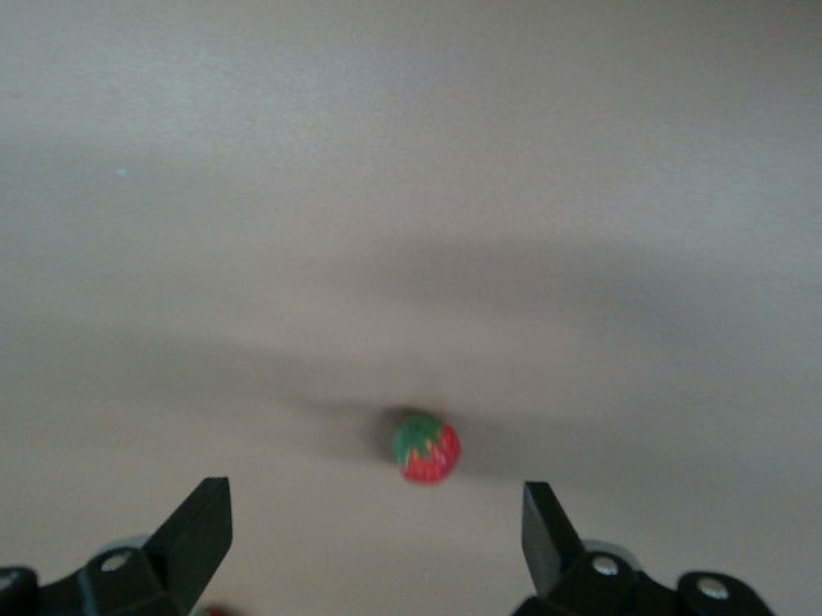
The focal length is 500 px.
Width across the strawberry, please.
~31 mm

Give the depth of the strawberry relative to the camera.
~224 mm

